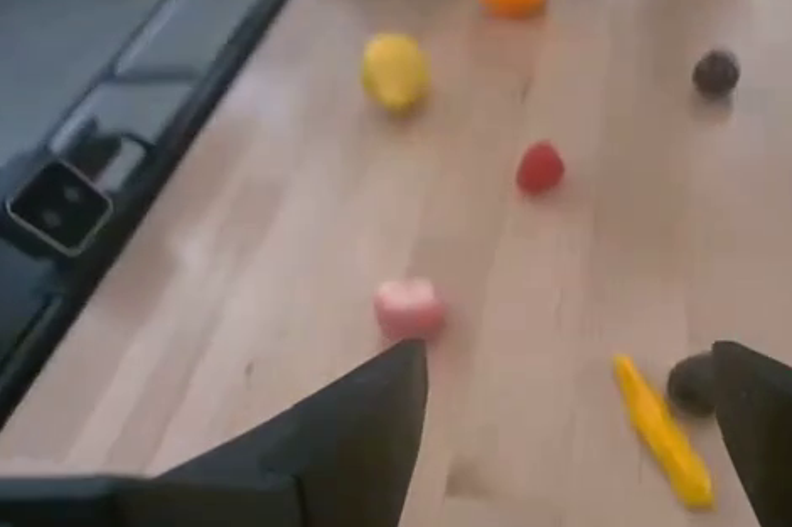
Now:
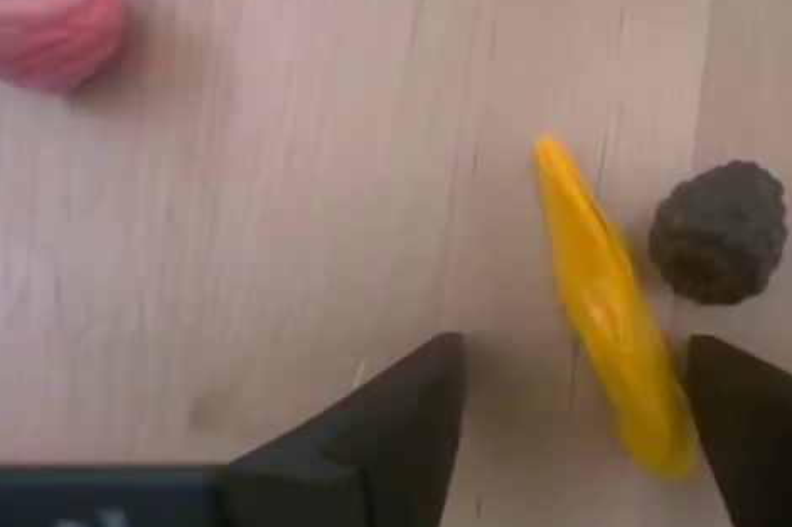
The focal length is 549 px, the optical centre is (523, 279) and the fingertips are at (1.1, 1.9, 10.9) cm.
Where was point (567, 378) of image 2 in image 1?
[637, 465]
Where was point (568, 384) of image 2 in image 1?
[638, 468]
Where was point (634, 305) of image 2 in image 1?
[668, 422]
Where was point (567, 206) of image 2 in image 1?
[630, 379]
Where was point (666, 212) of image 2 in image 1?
[675, 372]
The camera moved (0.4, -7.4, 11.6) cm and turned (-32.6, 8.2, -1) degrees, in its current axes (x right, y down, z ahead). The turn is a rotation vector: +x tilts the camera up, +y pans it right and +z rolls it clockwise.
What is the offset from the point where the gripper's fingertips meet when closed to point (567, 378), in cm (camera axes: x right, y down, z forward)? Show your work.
Same point in image 1: (637, 465)
Lens distortion: small
Without the rotation = (637, 465) rotated by (32.6, -8.2, 1) degrees = (553, 144)
Disparity in y = 144 - 378 = -234 px
Pixels from centre = 144 - 279 = -135 px
Depth = (focal length * move down - pixels from centre * move ahead) / disparity = (549 * (-7.4) - (-135) * 11.6) / (-234) = (-4062.6 - (-1566)) / (-234) = -2496.6 / (-234) = 10.7 cm
Right of the camera = (x - centre x) * depth / focal length = (567 - 523) * 10.7 / 549 = 0.9 cm
Down from the camera = (y - centre y) * depth / focal length = (378 - 279) * 10.7 / 549 = 1.9 cm
Offset = (right, down, depth) - fingertips = (0.9, 1.9, 10.7) - (1.1, 1.9, 10.9) = (-0.2, 0.0, -0.2) cm
If I closed now, would that point be between the fingertips? yes
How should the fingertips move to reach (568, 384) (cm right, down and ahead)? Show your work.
Same point in image 1: (638, 468)
Lens distortion: small
Without the rotation = (638, 468) rotated by (32.6, -8.2, 1) degrees = (553, 146)
Disparity in y = 146 - 384 = -238 px
Pixels from centre = 146 - 279 = -133 px
Depth = (focal length * move down - pixels from centre * move ahead) / disparity = (549 * (-7.4) - (-133) * 11.6) / (-238) = (-4062.6 - (-1542.8)) / (-238) = -2519.8 / (-238) = 10.6 cm
Right of the camera = (x - centre x) * depth / focal length = (568 - 523) * 10.6 / 549 = 0.9 cm
Down from the camera = (y - centre y) * depth / focal length = (384 - 279) * 10.6 / 549 = 2.0 cm
Offset = (right, down, depth) - fingertips = (0.9, 2.0, 10.6) - (1.1, 1.9, 10.9) = (-0.2, 0.1, -0.3) cm
If I closed now, would that point be between the fingertips? yes
